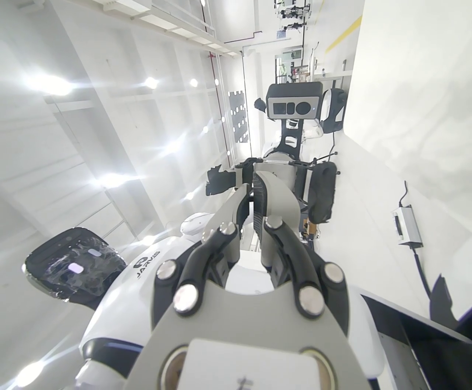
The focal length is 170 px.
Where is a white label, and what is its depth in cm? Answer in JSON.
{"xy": [214, 365], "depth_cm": 5.0}
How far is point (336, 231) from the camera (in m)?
2.742
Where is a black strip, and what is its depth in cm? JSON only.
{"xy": [120, 355], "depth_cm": 24.6}
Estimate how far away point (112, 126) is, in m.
3.135
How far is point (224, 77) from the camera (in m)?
6.713
